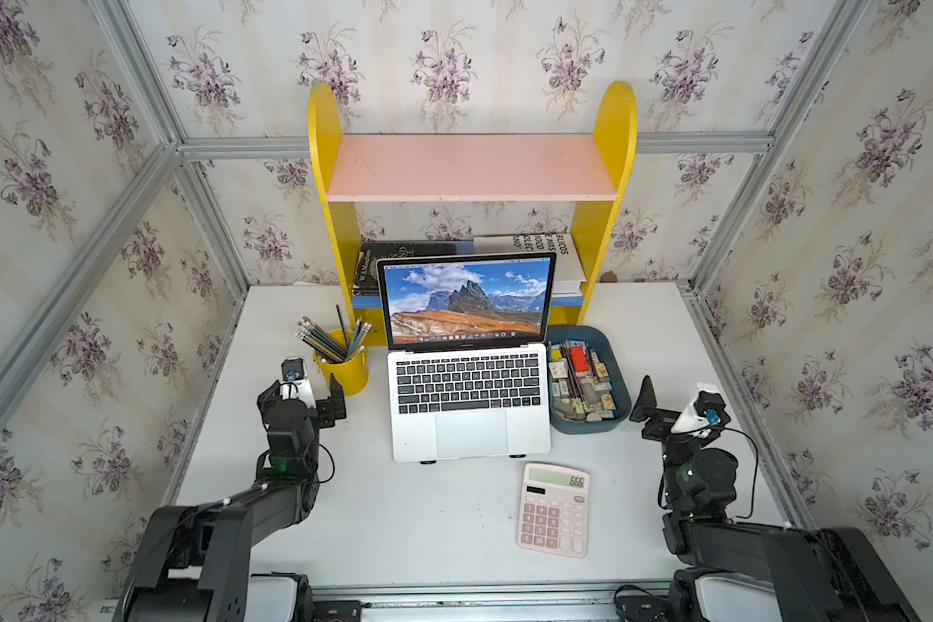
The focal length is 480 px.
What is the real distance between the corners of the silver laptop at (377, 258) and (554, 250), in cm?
29.5
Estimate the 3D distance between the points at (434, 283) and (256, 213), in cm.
56.2
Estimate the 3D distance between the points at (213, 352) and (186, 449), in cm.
24.1
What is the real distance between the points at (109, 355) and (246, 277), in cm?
46.6
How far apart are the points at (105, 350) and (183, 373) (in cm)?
22.5
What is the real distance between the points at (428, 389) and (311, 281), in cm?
52.7
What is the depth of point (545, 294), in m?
0.850
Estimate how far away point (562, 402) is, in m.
0.992
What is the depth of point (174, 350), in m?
0.982
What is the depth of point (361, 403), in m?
1.020
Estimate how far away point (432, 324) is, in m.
0.875
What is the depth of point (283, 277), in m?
1.247
